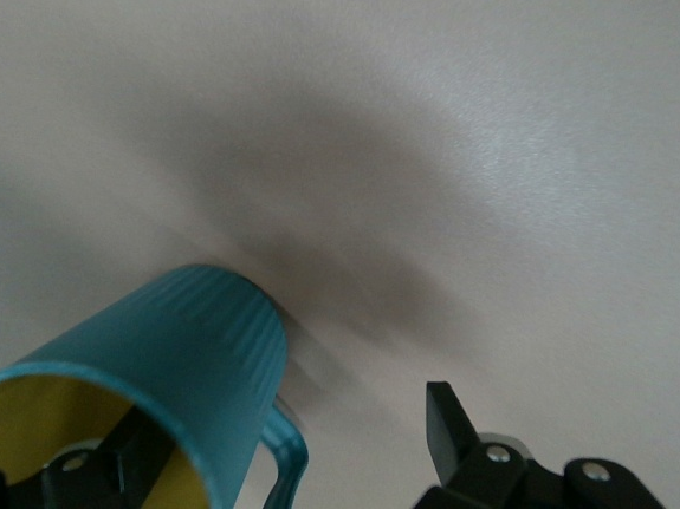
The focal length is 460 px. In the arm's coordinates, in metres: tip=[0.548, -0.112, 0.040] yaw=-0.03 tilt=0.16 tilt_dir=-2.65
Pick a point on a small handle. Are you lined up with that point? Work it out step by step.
Small handle: pixel (289, 451)
Where the gripper would land: (318, 342)
Offset right in the picture ≈ -0.014 m
Offset up in the picture ≈ -0.054 m
Picture right, in the arm's axes = (cos(yaw), sin(yaw)) = (cos(-0.03), sin(-0.03)) = (1.000, -0.030)
Picture up, in the arm's axes = (-sin(yaw), cos(yaw)) = (0.030, 1.000)
Move = offset right × picture right + offset up × picture up = -0.014 × (1.000, -0.030) + (-0.054) × (0.030, 1.000) = (-0.016, -0.054) m
New position = tip + move = (0.548, -0.112) + (-0.016, -0.054) = (0.532, -0.166) m
Length of the move = √((-0.016)² + (-0.054)²) = 0.056 m
Lined up (within 0.02 m)? 0.056 ≥ 0.02, so no
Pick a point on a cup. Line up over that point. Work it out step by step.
Cup: pixel (186, 343)
Where the gripper would land: (318, 342)
Offset right in the picture ≈ -0.033 m
Offset up in the picture ≈ 0.027 m
Picture right, in the arm's axes = (cos(yaw), sin(yaw)) = (cos(-0.03), sin(-0.03)) = (1.000, -0.030)
Picture up, in the arm's axes = (-sin(yaw), cos(yaw)) = (0.030, 1.000)
Move = offset right × picture right + offset up × picture up = -0.033 × (1.000, -0.030) + 0.027 × (0.030, 1.000) = (-0.032, 0.028) m
New position = tip + move = (0.548, -0.112) + (-0.032, 0.028) = (0.516, -0.084) m
Length of the move = √((-0.032)² + 0.028²) = 0.043 m
Lined up to begin with (within 0.02 m)? 0.043 ≥ 0.02, so no
